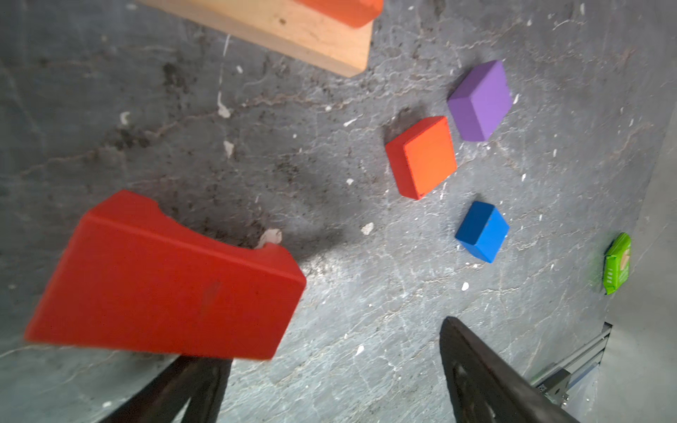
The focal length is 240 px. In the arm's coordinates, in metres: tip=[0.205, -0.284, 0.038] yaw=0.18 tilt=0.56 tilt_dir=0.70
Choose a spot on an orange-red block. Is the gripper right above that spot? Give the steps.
Orange-red block: at (421, 156)
Spot straight below the gripper: (308, 298)
Error right in the image ≈ 0.053 m
Error up in the image ≈ 0.064 m
Image right, in the arm's axes = (cos(yaw), sin(yaw)) = (cos(0.18), sin(0.18)) = (0.984, 0.179)
Image up, in the arm's axes = (-sin(yaw), cos(yaw)) = (-0.179, 0.984)
Move = error right × image right + error up × image up = 0.053 × (0.984, 0.179) + 0.064 × (-0.179, 0.984) = (0.041, 0.072) m
New position = tip + move = (0.205, -0.284) + (0.041, 0.072) = (0.246, -0.212) m
Length of the move = √(0.041² + 0.072²) = 0.083 m
Lined up (within 0.02 m)? 0.083 ≥ 0.02, so no
